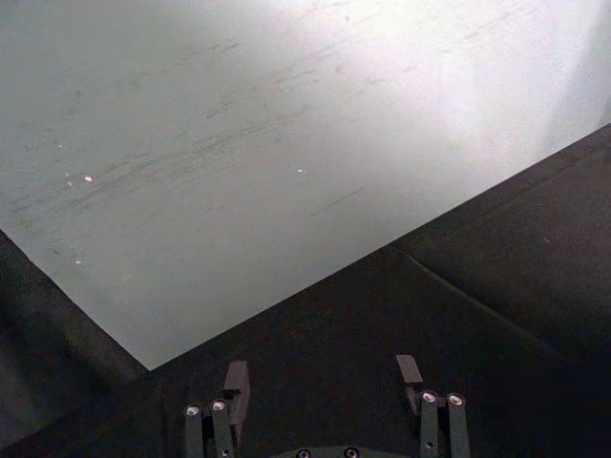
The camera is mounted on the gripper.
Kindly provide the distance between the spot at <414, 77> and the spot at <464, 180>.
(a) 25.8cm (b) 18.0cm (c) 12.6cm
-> a
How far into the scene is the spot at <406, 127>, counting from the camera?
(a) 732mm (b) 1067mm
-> a
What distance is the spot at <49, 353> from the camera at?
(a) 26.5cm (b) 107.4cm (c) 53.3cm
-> c
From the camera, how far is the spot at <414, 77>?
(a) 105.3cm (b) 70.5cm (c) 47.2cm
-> b
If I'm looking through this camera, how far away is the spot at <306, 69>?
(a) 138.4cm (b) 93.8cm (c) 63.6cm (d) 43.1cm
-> c
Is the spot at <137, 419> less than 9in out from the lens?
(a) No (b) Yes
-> a
